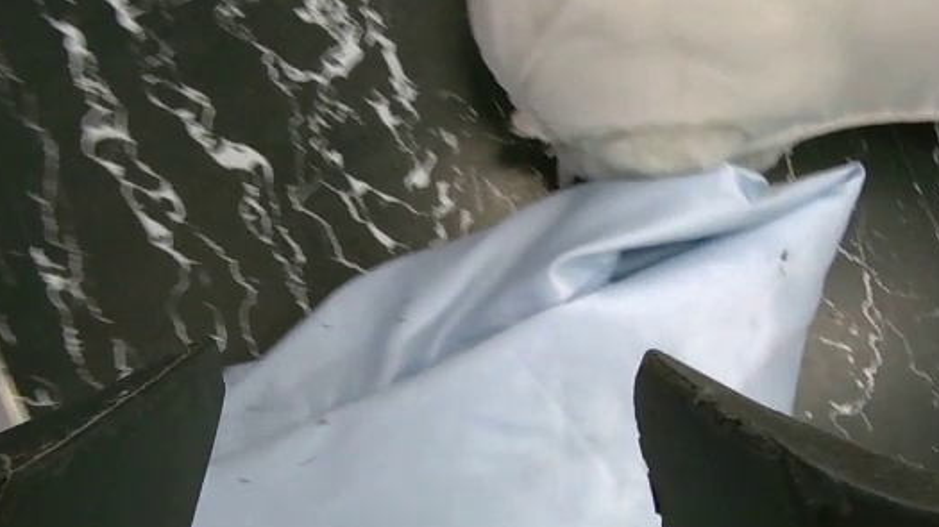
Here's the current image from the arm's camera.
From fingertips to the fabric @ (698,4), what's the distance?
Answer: 0.183 meters, roughly.
